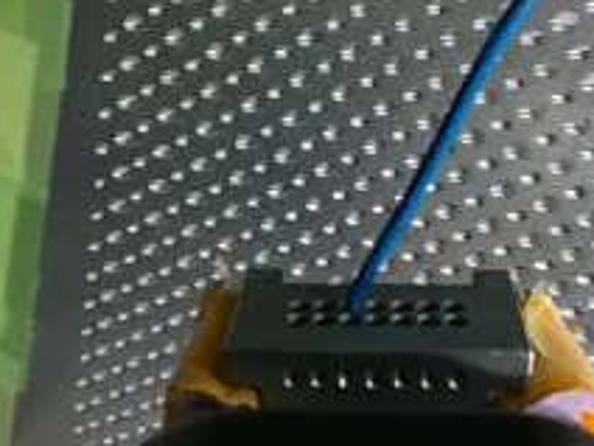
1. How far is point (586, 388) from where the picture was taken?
About 4.6 inches from the camera.
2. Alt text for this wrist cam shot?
A blue cable runs down to a dark block with rows of holes, above a gray surface covered in shiny dots.
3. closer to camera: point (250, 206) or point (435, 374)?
Point (435, 374) is nearer the lens.
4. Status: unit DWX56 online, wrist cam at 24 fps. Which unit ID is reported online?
The unit reported online is DWX56.
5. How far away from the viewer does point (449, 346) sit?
Estimated at 4.6 inches.
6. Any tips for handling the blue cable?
Hold it close to the end in the block and move it straight along its axis so it doesn't bend or kink.
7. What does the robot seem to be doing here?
It looks like a cable is being plugged into, or pulled out of, a dark multi-hole block.
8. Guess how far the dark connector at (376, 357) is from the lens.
The camera is 4.6 inches from the dark connector at (376, 357).
